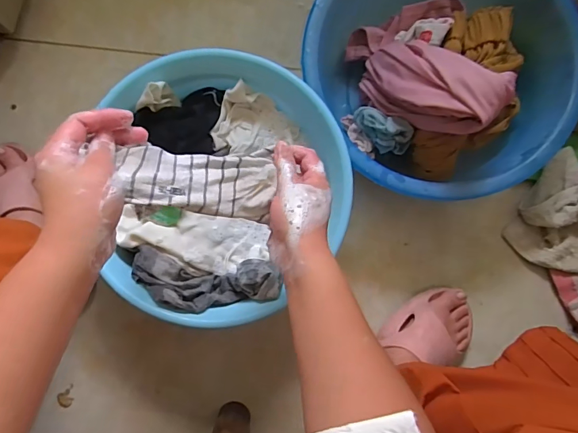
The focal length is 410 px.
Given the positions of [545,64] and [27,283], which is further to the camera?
[545,64]

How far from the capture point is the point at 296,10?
68.2 cm

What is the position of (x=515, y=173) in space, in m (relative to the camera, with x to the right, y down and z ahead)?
(0.289, -0.056, 0.540)

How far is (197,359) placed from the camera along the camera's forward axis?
0.615 metres

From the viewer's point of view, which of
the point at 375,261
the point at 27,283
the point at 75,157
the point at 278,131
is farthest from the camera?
the point at 375,261

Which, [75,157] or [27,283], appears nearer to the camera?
[27,283]

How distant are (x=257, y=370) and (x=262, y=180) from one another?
347 mm

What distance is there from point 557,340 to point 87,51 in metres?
0.754

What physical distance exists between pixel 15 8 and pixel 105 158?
0.496 m

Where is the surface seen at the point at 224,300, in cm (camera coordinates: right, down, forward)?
(-8.2, 10.7, 51.7)

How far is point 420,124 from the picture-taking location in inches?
21.24

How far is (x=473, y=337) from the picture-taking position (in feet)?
2.140

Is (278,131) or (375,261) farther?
(375,261)

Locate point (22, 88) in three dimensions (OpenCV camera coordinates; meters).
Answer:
(-0.424, -0.204, 0.635)

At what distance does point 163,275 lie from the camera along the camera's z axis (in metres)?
0.504

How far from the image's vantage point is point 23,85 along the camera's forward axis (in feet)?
2.082

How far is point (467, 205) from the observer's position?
26.27 inches

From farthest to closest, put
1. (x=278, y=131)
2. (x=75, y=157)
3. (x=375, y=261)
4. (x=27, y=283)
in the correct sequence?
(x=375, y=261) → (x=278, y=131) → (x=75, y=157) → (x=27, y=283)

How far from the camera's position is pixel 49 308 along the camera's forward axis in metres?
0.262

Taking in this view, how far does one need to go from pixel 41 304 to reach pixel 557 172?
2.273ft

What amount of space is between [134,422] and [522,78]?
0.763 meters

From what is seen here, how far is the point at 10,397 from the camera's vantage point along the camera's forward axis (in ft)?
0.785

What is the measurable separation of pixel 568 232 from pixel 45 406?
0.833m
